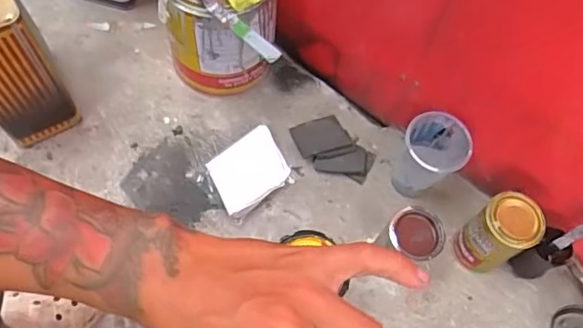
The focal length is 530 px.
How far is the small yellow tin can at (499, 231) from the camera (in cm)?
72.1
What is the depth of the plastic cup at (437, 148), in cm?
76.5
